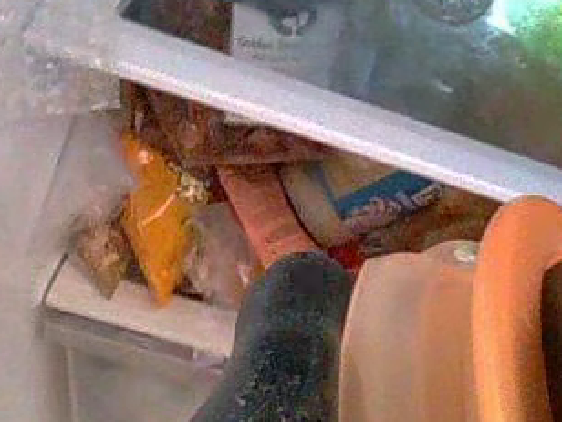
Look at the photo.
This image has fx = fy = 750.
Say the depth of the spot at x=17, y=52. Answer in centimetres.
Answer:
About 35.9 cm.
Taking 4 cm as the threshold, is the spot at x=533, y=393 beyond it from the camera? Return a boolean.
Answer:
True
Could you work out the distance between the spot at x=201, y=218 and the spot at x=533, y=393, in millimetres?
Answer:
Around 490 mm, point to point.
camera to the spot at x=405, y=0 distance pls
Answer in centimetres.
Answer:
Approximately 52.4 cm.
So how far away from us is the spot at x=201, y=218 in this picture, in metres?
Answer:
Around 0.557 m.
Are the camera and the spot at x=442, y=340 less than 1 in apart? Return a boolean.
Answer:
False
